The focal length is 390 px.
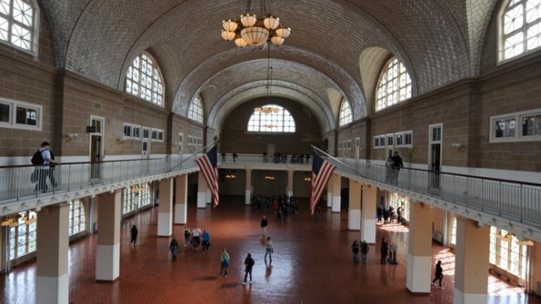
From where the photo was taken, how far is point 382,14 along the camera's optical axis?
17193mm

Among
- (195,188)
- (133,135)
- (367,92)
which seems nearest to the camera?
(133,135)

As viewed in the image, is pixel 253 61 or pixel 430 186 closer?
pixel 430 186

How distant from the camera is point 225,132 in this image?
1941 inches

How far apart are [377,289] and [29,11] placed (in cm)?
1502

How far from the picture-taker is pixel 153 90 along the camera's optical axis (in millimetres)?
23994

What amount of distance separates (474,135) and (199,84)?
72.4 ft

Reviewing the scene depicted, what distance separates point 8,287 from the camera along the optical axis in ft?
42.7

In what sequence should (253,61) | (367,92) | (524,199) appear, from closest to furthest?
(524,199) < (367,92) < (253,61)

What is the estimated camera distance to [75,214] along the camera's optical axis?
20308 mm

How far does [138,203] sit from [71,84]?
1839cm

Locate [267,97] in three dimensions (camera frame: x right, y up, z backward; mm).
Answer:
(-353, 6850, -48650)

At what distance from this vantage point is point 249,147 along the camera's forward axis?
163 feet

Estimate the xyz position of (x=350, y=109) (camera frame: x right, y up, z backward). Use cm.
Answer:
(644, 344, -3135)

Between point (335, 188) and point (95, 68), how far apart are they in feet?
77.7

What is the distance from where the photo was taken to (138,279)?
14.8 m

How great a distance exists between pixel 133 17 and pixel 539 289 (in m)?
18.7

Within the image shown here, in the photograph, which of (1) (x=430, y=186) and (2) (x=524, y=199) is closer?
(2) (x=524, y=199)

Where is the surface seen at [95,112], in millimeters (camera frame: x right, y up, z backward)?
(-7005, 1605, -15423)

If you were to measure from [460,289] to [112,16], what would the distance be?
1519 cm

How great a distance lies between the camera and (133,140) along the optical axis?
67.1 feet

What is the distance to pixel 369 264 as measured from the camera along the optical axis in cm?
1797

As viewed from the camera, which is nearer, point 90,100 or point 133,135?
point 90,100
